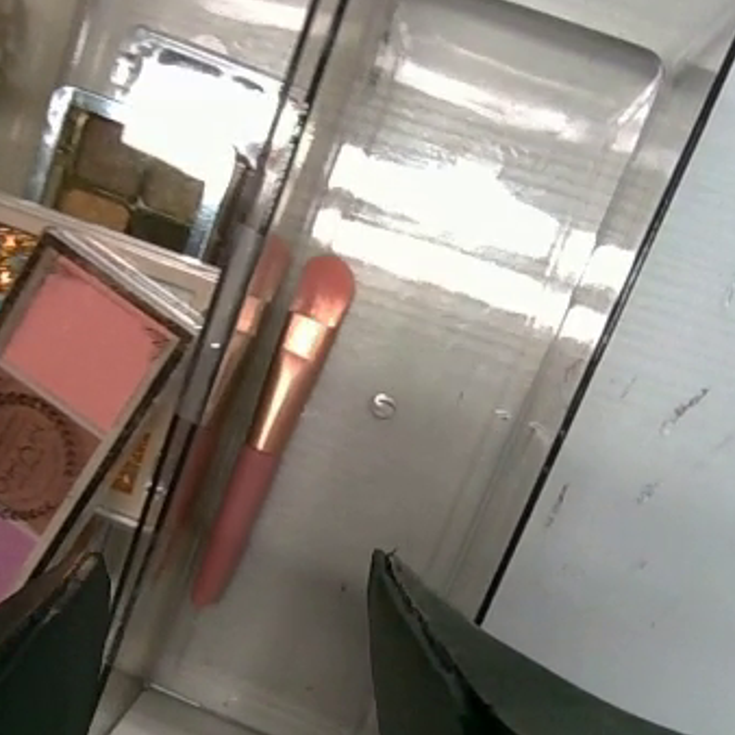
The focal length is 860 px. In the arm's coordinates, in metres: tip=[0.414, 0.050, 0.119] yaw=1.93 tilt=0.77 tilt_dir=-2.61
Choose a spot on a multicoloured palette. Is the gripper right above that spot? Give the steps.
Multicoloured palette: at (85, 344)
Spot straight below the gripper: (310, 489)
Offset right in the picture ≈ -0.049 m
Offset up in the picture ≈ 0.041 m
Picture right, in the arm's axes = (cos(yaw), sin(yaw)) = (cos(1.93), sin(1.93)) = (-0.352, 0.936)
Picture up, in the arm's axes = (-sin(yaw), cos(yaw)) = (-0.936, -0.352)
Move = offset right × picture right + offset up × picture up = -0.049 × (-0.352, 0.936) + 0.041 × (-0.936, -0.352) = (-0.021, -0.060) m
Target = tip + move = (0.414, 0.050) + (-0.021, -0.060) = (0.393, -0.010) m
Distance to move = √((-0.021)² + (-0.060)²) = 0.064 m
Lined up (within 0.02 m)? 0.064 ≥ 0.02, so no
